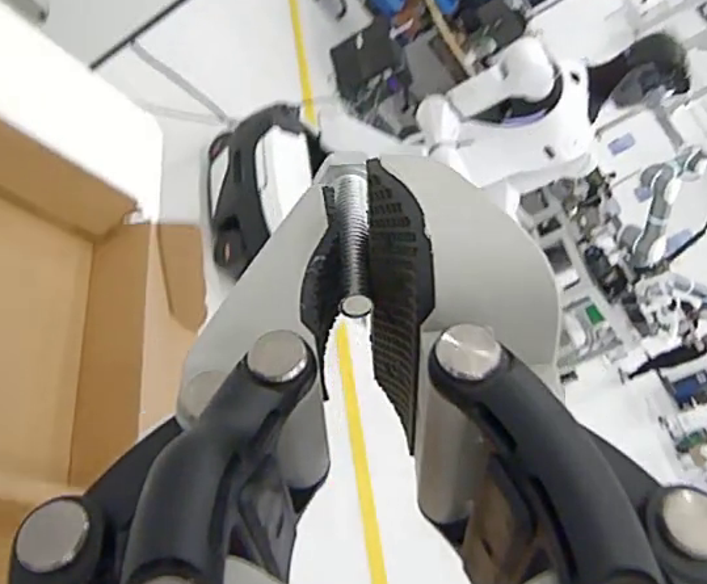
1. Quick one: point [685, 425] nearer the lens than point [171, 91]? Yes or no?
no
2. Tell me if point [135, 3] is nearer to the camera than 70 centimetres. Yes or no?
no
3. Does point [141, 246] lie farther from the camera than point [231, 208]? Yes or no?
no
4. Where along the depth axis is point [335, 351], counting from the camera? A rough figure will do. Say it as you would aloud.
two hundred forty-eight centimetres
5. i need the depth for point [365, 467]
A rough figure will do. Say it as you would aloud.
two hundred thirty-one centimetres
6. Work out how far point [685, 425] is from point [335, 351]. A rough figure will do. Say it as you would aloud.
five hundred thirty-nine centimetres
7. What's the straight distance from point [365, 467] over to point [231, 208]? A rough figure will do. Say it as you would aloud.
one hundred one centimetres
